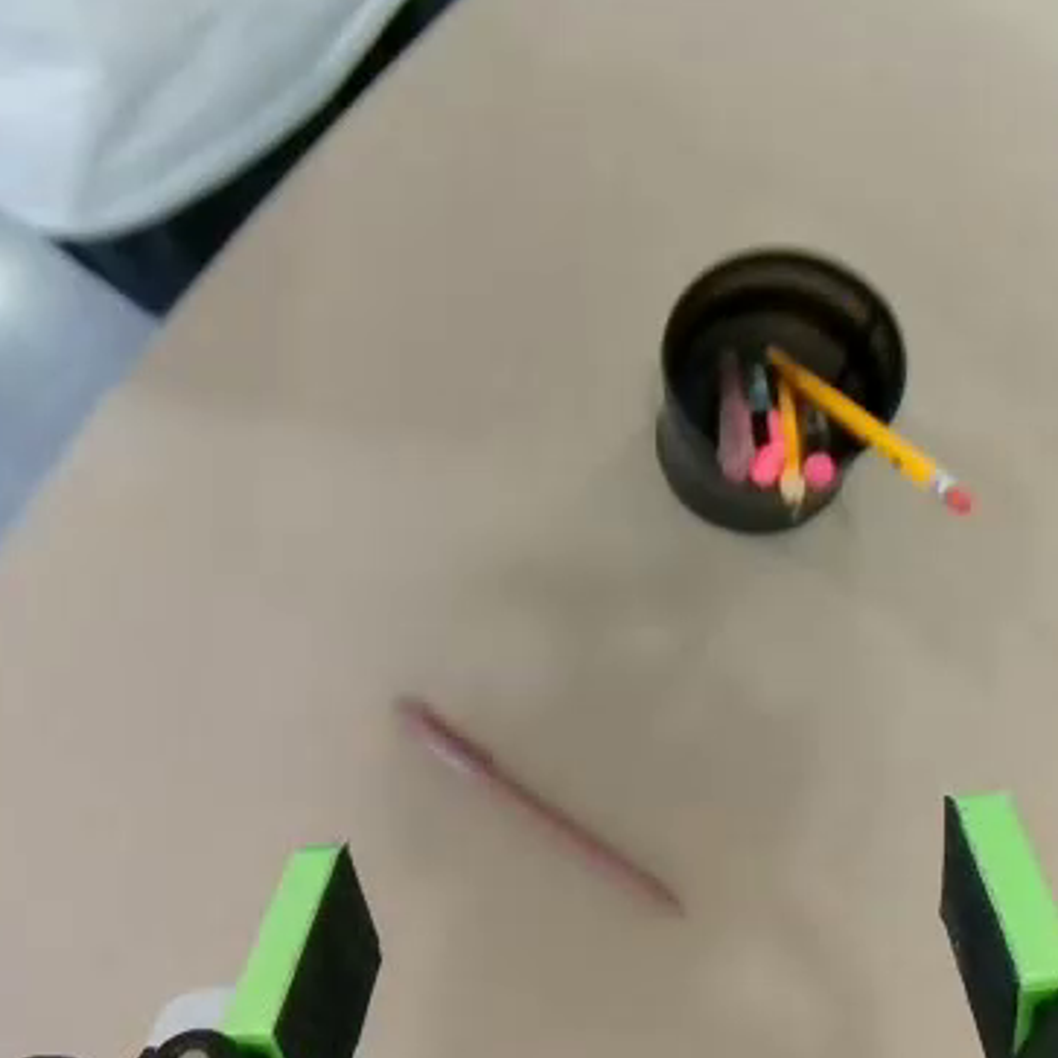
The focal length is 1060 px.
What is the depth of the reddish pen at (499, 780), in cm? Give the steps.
Physical size ~ 14.2 cm
Endpoints: (397, 704), (677, 913)
Apparent size = sqrt((677 - 397)**2 + (913 - 704)**2) = 349 px
Distance from the camera = focal length * physical size / apparent size = 1060 * 14.2 / 349 = 43.1 cm
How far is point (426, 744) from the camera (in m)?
0.417
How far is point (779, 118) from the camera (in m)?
0.472
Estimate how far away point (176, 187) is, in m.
0.570
